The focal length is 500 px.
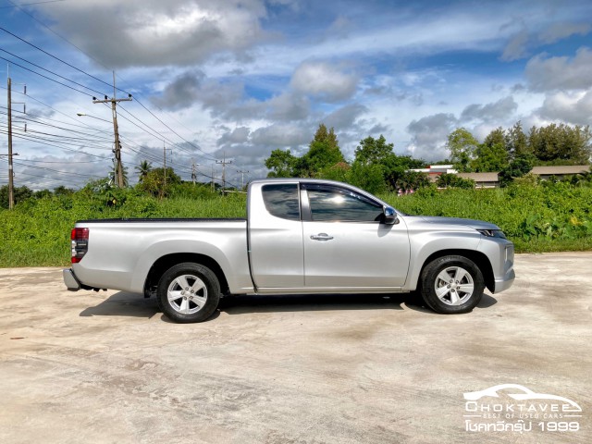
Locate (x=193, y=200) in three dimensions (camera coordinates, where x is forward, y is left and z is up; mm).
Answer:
(19828, 4049, 861)

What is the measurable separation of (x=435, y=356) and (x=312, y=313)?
2179 mm

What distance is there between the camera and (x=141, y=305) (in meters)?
7.41

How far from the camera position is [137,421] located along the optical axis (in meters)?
3.53

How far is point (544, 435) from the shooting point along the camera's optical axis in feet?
10.6

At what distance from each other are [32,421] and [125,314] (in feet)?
11.0

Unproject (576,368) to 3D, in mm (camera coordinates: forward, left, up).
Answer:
(4379, -2456, -1283)

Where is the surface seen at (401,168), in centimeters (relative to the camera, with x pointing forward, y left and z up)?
(6806, -1440, 723)

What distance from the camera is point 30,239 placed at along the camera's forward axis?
663 inches

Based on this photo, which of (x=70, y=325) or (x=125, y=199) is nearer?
(x=70, y=325)

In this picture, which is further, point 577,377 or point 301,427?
point 577,377

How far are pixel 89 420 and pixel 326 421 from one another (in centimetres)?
168

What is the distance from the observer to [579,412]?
3.53m

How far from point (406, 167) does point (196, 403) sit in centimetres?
6776

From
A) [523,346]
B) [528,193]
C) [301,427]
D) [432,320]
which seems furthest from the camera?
[528,193]

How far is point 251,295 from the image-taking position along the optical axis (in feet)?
26.3

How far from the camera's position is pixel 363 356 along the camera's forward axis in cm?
482

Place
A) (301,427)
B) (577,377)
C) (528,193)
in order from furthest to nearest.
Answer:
(528,193)
(577,377)
(301,427)

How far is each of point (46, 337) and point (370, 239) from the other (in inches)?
157

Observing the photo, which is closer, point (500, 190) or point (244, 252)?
point (244, 252)

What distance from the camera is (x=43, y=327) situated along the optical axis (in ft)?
20.3

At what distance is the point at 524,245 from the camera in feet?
41.1

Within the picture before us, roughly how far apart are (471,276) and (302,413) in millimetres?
3568
